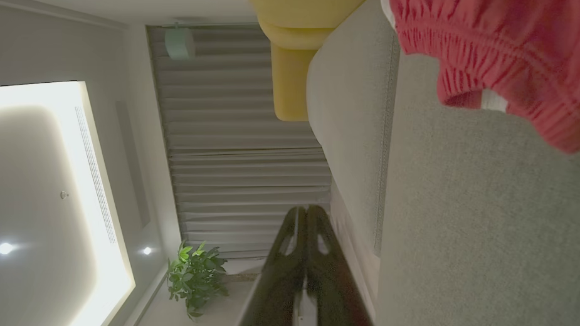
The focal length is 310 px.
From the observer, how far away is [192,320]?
3110 millimetres

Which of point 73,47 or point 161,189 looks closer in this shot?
point 73,47

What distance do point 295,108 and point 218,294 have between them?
226.0 centimetres

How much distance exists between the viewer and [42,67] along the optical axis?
239.6 centimetres

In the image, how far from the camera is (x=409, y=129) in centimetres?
31.6

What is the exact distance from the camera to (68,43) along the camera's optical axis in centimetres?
267.4

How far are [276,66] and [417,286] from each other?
264.1 centimetres

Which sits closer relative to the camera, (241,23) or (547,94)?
(547,94)

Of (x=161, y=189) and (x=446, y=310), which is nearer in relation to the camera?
(x=446, y=310)

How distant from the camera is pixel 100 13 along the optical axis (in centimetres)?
272.4

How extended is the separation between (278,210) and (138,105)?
200.9 centimetres

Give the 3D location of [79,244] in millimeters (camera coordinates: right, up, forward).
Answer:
(-1612, -624, 2363)

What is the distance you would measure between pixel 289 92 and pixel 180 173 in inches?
74.04

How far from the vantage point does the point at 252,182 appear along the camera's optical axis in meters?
3.90

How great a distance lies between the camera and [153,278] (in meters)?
3.62

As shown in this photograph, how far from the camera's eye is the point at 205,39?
3.52 metres

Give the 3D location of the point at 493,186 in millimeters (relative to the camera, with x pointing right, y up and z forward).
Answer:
(120, -14, 176)
